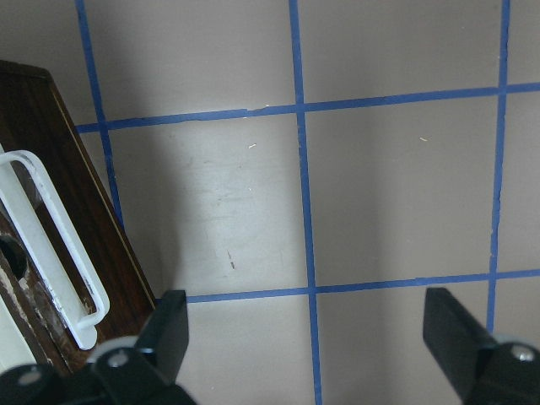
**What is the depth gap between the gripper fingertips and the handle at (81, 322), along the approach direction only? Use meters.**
0.171 m.

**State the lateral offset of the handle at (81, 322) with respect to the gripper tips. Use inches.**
Probably 7.5 in left.

